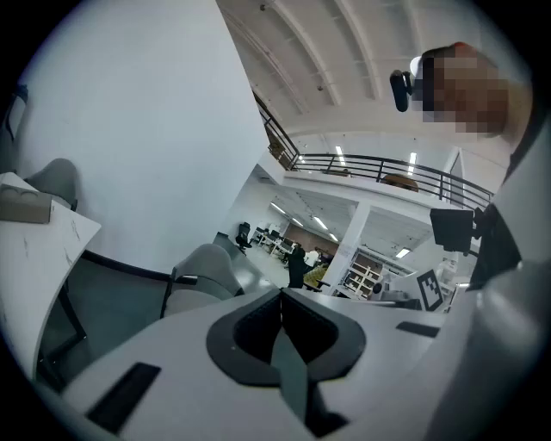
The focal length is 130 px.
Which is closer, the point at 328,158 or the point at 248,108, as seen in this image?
the point at 248,108

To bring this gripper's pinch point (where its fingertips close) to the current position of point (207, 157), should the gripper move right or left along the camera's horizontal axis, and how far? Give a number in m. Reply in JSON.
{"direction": "left", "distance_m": 0.708}

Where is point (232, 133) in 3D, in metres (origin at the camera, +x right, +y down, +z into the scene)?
(-0.492, -0.952, 1.171)

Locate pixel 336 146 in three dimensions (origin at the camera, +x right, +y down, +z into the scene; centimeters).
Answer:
(251.6, -334.1, 494.9)

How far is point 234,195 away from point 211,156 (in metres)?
0.49

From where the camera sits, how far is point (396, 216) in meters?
1.88

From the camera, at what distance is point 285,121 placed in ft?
17.36

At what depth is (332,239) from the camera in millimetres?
5146

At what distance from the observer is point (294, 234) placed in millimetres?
5886

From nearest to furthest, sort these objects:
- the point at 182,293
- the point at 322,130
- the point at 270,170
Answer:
1. the point at 182,293
2. the point at 270,170
3. the point at 322,130

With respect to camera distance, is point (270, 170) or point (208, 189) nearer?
point (208, 189)

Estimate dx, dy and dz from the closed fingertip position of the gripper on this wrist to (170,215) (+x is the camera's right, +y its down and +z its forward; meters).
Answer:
(-1.038, -0.123, 0.914)

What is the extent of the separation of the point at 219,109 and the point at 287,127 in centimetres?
544.8

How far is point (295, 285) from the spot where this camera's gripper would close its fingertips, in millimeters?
1895

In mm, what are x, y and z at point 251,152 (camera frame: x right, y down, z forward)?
(-317, -831, 1412)

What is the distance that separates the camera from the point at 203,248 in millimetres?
876

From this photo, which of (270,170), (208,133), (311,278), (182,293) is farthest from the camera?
(270,170)

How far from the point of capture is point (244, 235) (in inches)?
177.05

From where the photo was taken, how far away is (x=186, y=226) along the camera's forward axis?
45.94 inches

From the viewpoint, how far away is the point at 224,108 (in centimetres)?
100.9

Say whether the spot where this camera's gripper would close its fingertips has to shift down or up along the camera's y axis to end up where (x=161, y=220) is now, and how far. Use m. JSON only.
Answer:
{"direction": "up", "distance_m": 0.073}

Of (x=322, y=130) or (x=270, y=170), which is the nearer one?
(x=270, y=170)

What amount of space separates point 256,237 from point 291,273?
3.68m

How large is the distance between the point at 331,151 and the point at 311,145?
99.6 centimetres

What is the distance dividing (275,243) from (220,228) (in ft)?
7.33

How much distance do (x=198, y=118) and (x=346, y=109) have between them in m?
5.22

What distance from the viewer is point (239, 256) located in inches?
135.87
